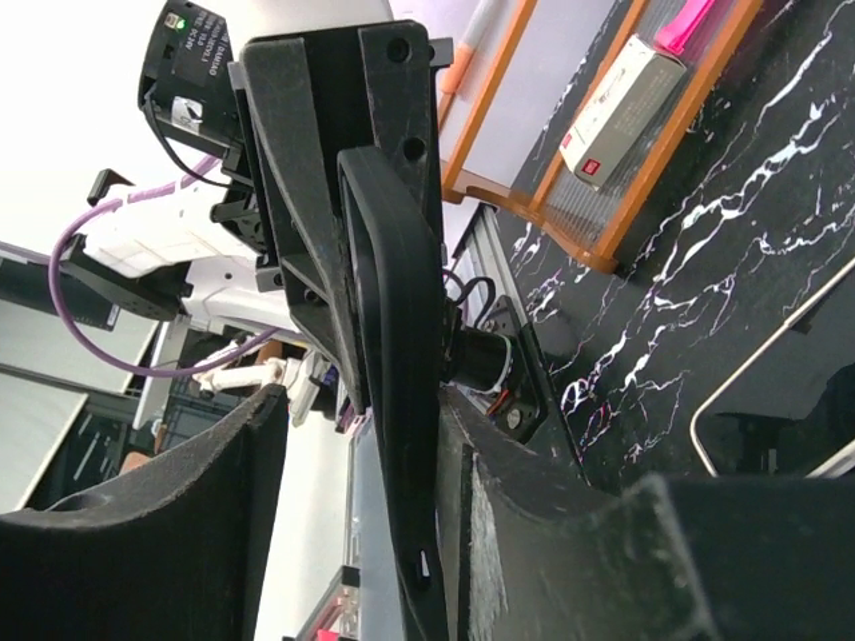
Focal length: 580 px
Distance from the fingertips to the phone at (x=844, y=379): 25.7 cm.
